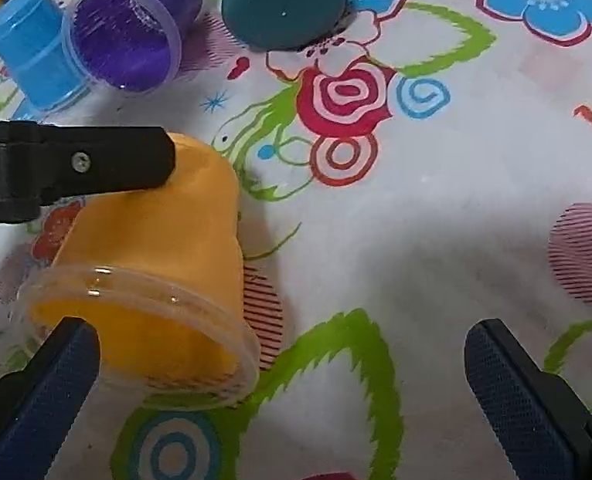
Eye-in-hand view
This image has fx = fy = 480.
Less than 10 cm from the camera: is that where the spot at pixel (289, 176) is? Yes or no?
no
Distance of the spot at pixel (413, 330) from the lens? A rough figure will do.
15 cm
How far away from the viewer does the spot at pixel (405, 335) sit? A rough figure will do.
15 cm
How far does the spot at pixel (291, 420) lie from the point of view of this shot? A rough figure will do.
15 cm
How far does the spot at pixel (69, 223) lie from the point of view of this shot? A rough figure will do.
24 cm
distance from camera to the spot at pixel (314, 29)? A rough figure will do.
23 cm
